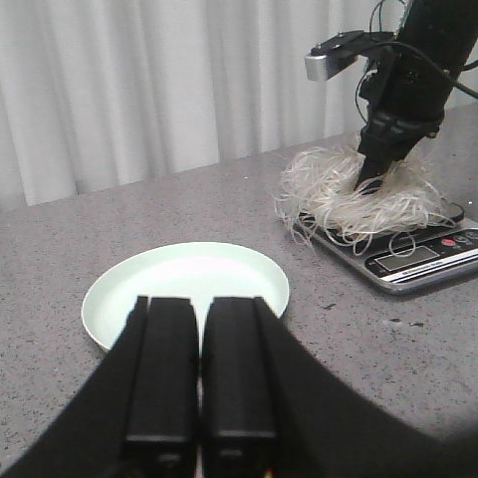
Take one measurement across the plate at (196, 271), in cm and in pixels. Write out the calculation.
Real size ≈ 18.4 cm
Opposite edges: (82, 302), (288, 284)
Apparent size = √((288 - 82)² + (302 - 284)²) = 207 px
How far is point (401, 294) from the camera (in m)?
0.433
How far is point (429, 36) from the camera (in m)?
0.388
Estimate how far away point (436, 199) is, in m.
0.478
